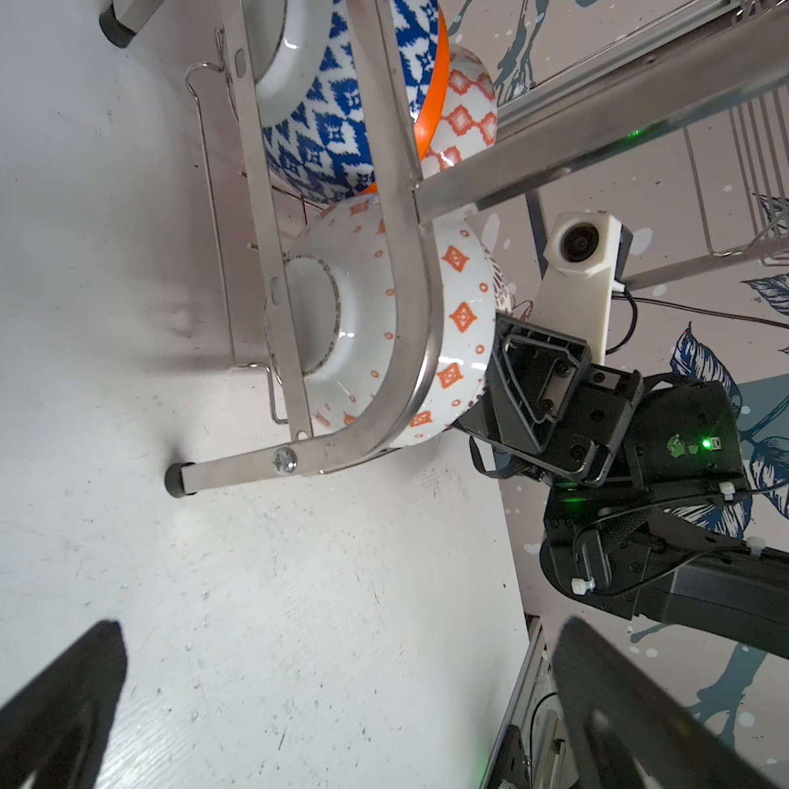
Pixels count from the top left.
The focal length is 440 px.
Question: I need to line up with the blue patterned bowl at 336,115. How far sideways, in inches? Digits only. Count right as positive.
Answer: 0.1

Question: By how much should the gripper move forward to bring its tips level with the blue patterned bowl at 336,115, in inches? Digits only.
Answer: 6.3

